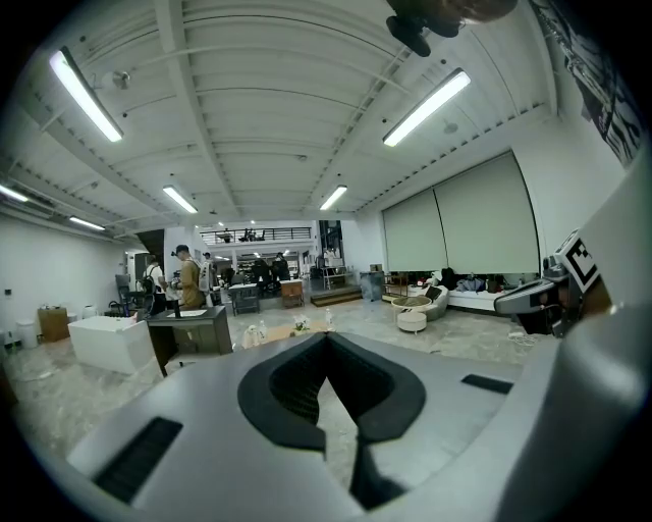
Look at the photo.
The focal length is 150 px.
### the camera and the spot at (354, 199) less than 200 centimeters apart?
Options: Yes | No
No

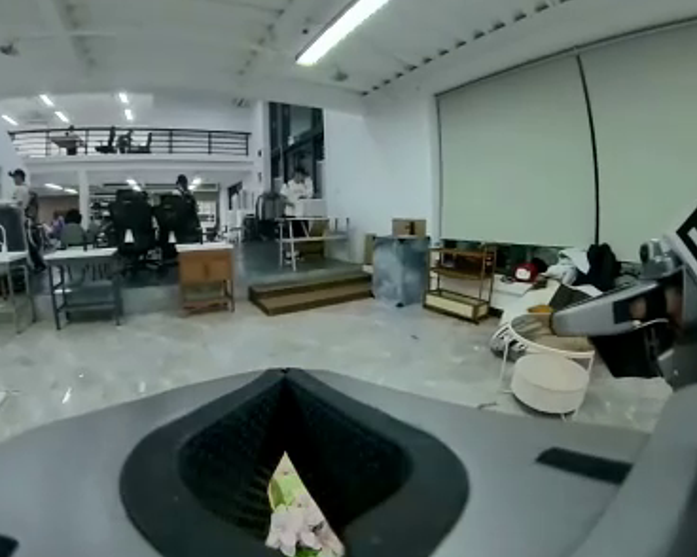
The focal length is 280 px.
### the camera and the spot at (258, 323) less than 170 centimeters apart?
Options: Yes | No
No

